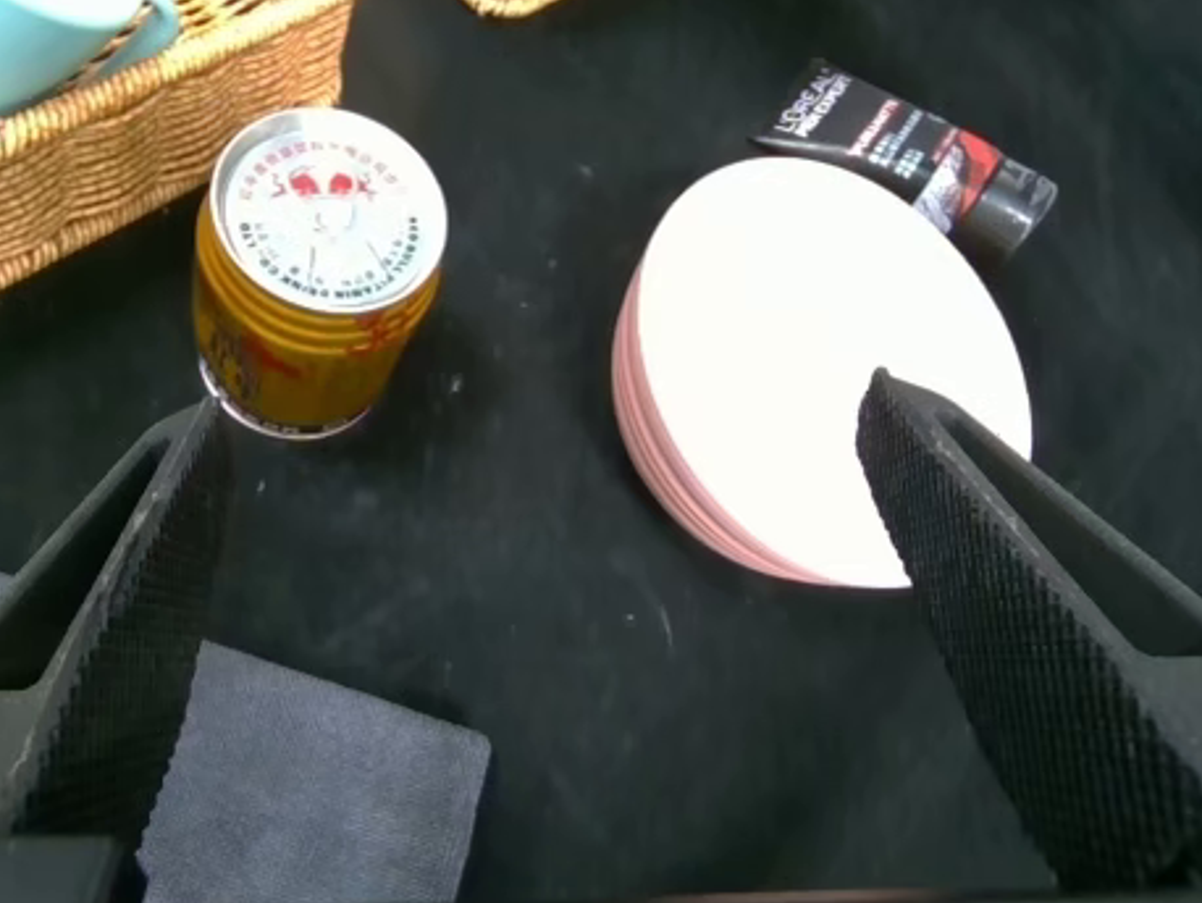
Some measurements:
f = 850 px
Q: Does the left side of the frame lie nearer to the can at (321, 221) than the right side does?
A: Yes
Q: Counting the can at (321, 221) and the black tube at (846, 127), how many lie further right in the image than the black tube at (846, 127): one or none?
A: None
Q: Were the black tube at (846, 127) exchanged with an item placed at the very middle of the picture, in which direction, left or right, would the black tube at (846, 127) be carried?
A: Left
